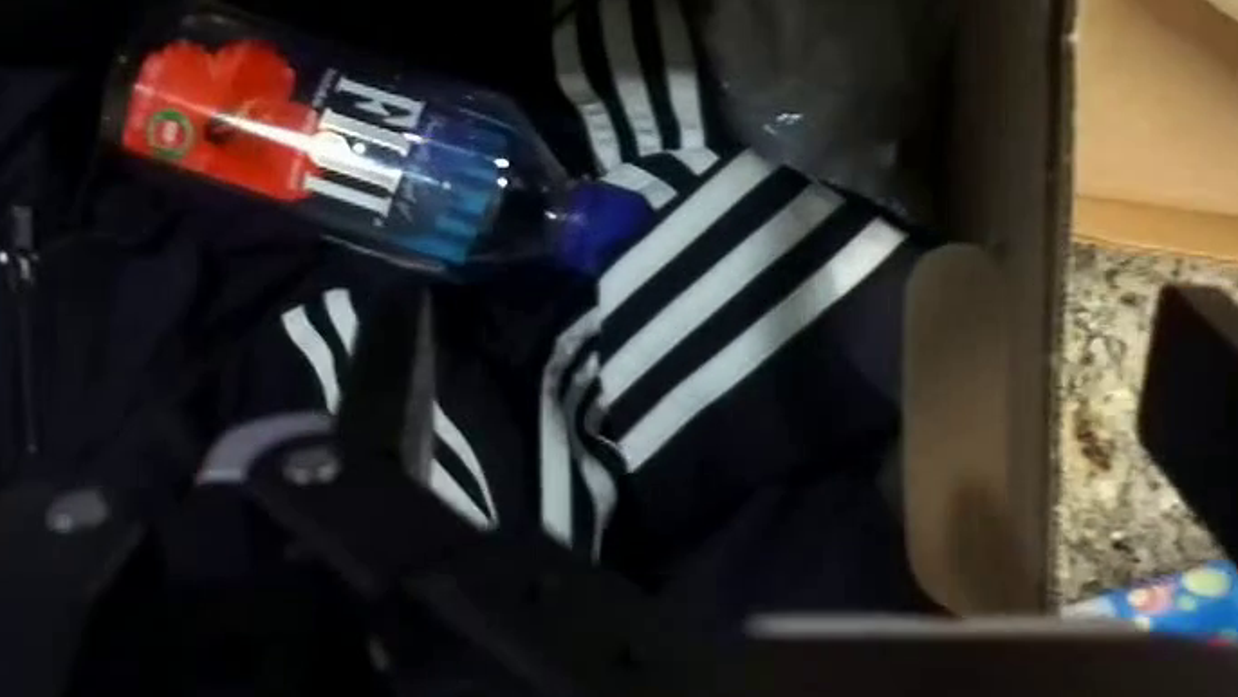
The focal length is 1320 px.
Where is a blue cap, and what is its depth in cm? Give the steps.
Pixel: (603, 215)
Endpoints: (572, 268), (618, 188)
Size in pixels = √((618 − 572)² + (268 − 188)²) = 92 px
Physical size ≈ 3.0 cm
Depth = focal length × physical size / size in pixels = 1320 × 3.0 / 92 = 43.0 cm
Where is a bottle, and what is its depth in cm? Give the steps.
Pixel: (394, 152)
Endpoints: (348, 245), (406, 72)
Size in pixels = √((406 − 348)² + (245 − 72)²) = 182 px
Physical size ≈ 5.9 cm
Depth = focal length × physical size / size in pixels = 1320 × 5.9 / 182 = 42.8 cm
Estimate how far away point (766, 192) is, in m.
0.371
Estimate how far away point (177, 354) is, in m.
0.488
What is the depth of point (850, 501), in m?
0.380
